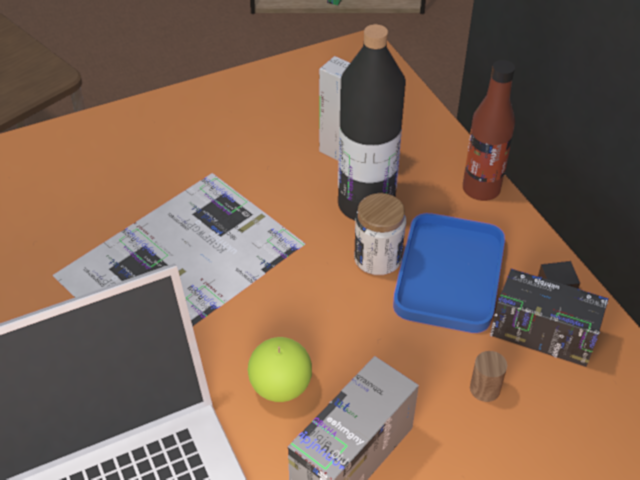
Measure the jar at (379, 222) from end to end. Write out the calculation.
Actual span ≈ 11.5 cm
Endpoints: (378, 274), (381, 194)
Apparent span = sqrt((381 - 378)^2 + (274 - 194)^2) = 80 px
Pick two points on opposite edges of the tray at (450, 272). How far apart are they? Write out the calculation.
Actual span ≈ 13.6 cm
Endpoints: (402, 263), (497, 281)
Apparent span = sqrt((497 - 402)^2 + (281 - 263)^2) = 97 px
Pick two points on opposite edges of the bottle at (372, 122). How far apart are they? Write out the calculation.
Actual span ≈ 8.5 cm
Endpoints: (339, 122), (401, 123)
Apparent span = sqrt((401 - 339)^2 + (123 - 122)^2) = 62 px
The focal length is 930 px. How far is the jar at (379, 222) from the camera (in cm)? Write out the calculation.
Depth = focal length * actual span / apparent span = 930 * 11.5 / 80 = 133.7 cm
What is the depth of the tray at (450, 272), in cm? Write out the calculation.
Depth = focal length * actual span / apparent span = 930 * 13.6 / 97 = 130.4 cm
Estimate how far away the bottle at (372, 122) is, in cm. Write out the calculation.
Depth = focal length * actual span / apparent span = 930 * 8.5 / 62 = 127.5 cm
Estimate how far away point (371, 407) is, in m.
1.062
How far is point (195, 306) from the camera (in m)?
1.282
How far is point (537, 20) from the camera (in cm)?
163.2
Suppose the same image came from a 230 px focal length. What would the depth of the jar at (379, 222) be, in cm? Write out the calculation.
Depth = focal length * actual span / apparent span = 230 * 11.5 / 80 = 33.1 cm
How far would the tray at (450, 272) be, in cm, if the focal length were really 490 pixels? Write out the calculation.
Depth = focal length * actual span / apparent span = 490 * 13.6 / 97 = 68.7 cm
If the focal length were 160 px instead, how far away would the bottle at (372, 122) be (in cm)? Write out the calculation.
Depth = focal length * actual span / apparent span = 160 * 8.5 / 62 = 21.9 cm
